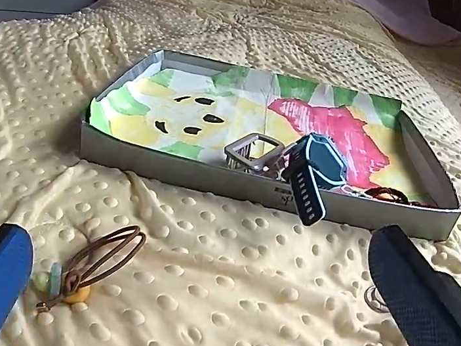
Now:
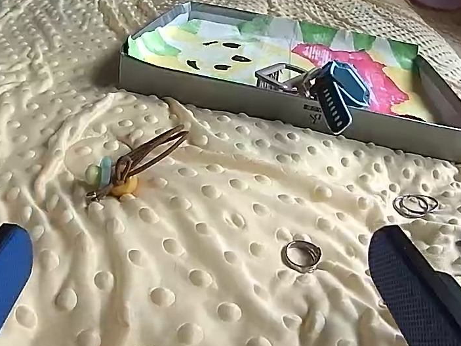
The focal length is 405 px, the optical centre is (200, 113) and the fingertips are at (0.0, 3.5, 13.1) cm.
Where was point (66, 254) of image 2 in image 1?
out of view
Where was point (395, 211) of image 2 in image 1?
[366, 305]
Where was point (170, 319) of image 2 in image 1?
out of view
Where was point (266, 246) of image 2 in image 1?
out of view
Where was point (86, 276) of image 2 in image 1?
out of view
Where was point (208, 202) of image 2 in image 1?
[164, 314]
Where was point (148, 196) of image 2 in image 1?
[101, 306]
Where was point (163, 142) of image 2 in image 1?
[119, 239]
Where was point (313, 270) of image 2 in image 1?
out of view
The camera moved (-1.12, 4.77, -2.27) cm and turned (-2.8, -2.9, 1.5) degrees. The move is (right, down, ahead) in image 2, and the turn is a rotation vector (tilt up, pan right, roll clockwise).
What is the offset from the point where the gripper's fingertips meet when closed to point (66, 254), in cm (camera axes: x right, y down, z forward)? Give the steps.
In image 1: out of view, so can't triangulate
Estimated depth ≈ 17.6 cm
Right of the camera ≈ -6.3 cm
Down from the camera ≈ 6.6 cm
From the fingertips = (right, down, depth) − fingertips = (-6.3, 6.6, 17.6) − (0.0, 3.5, 13.1) = (-6.3, 3.1, 4.5) cm
Would the fingertips close on that exact spot? no
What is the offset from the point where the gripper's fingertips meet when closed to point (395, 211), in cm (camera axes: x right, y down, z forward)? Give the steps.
In image 1: (366, 305)
Lens distortion: too large to triangulate
Estimated depth ≈ 26.5 cm
Right of the camera ≈ 14.3 cm
Down from the camera ≈ 7.1 cm
From the fingertips = (right, down, depth) − fingertips = (14.3, 7.1, 26.5) − (0.0, 3.5, 13.1) = (14.3, 3.6, 13.4) cm
Would the fingertips close on that exact spot? no
